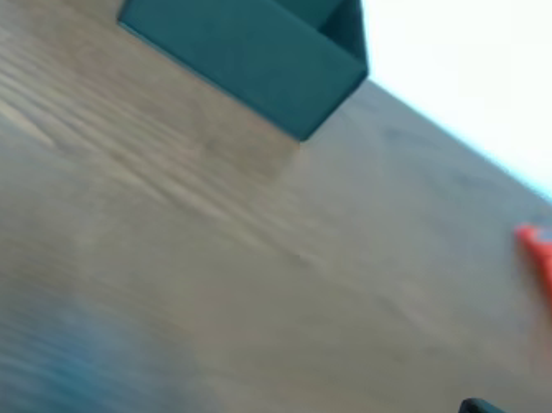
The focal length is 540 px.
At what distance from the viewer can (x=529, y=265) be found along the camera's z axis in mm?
602

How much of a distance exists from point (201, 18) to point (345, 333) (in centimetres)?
24.8

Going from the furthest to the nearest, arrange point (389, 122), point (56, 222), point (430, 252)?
point (389, 122)
point (430, 252)
point (56, 222)

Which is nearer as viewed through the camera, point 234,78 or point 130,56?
point 130,56

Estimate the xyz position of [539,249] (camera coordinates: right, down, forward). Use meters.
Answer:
(0.272, 0.046, 0.599)

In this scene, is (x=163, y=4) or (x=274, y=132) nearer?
(x=163, y=4)

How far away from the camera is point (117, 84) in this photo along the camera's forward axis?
360 millimetres

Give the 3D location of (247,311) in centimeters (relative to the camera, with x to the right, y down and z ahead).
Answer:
(-1.7, 6.1, 30.6)

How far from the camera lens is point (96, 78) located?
0.35 m

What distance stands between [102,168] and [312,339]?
6.34 inches

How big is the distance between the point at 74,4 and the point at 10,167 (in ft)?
0.59

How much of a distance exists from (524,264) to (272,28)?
0.38 meters

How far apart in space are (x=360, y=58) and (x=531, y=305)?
294mm

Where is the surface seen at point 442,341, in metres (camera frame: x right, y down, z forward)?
(0.121, 0.100, 0.411)

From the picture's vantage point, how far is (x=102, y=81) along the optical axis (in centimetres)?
35.2

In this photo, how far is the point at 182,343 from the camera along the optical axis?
264 mm

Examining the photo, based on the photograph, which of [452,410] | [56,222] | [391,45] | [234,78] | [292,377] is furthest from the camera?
[391,45]

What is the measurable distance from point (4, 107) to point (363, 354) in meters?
0.26

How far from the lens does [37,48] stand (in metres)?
0.33

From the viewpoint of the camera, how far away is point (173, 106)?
1.265ft

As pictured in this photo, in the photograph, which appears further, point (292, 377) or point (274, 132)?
point (274, 132)

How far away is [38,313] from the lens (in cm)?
22.5

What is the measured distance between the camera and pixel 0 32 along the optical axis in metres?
0.32
